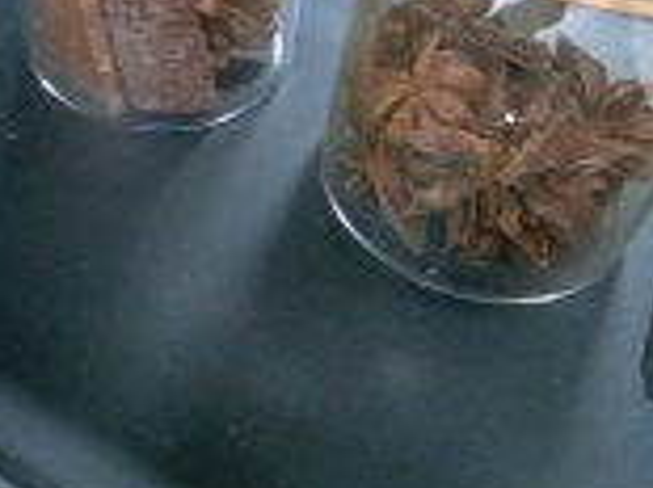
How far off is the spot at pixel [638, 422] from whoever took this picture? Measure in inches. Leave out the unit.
6.9
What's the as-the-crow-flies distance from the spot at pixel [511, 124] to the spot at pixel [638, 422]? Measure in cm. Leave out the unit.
5.9
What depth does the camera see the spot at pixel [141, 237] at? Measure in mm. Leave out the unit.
180
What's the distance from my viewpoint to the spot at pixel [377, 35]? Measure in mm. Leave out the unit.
159
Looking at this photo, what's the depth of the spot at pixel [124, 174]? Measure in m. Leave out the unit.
0.189
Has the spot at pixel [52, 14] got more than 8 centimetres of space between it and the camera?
Yes.
